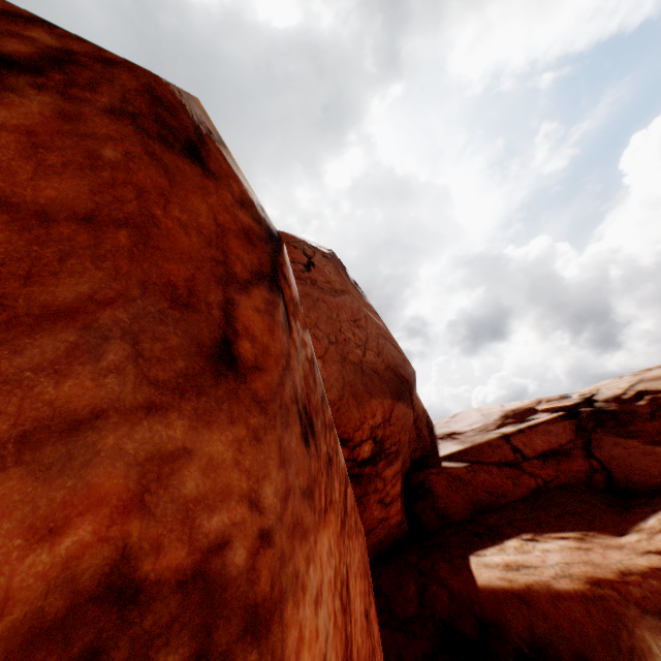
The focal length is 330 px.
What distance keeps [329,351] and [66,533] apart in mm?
8731

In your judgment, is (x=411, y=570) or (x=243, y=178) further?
(x=411, y=570)

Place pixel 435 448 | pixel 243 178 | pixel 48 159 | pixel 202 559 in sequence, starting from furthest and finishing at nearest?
pixel 435 448 → pixel 243 178 → pixel 48 159 → pixel 202 559

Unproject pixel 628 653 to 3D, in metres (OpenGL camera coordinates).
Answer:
(5.62, -6.09, -6.23)

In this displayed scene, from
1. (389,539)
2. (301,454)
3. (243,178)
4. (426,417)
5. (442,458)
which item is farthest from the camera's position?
(426,417)

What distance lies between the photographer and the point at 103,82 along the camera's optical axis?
66.1 inches

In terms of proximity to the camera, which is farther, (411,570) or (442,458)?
(442,458)

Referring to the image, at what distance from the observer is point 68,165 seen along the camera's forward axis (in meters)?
1.40

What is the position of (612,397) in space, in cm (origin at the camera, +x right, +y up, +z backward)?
(1118, -264, -1308)

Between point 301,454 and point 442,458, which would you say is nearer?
point 301,454

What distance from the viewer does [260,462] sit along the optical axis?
5.55 ft

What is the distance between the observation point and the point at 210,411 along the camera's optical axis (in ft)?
4.96

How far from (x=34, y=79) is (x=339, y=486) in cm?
361

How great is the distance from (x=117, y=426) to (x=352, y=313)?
11.4 metres

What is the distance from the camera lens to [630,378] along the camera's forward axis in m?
15.6

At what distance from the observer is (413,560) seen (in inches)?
358

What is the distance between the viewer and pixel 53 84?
1503mm

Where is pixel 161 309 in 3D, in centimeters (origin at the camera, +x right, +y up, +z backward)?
(-74, 9, -146)

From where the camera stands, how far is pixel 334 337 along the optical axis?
10.4 metres

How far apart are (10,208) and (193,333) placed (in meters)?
0.78

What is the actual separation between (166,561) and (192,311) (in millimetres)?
1013

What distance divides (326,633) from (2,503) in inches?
87.7

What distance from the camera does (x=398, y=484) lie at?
10305 mm
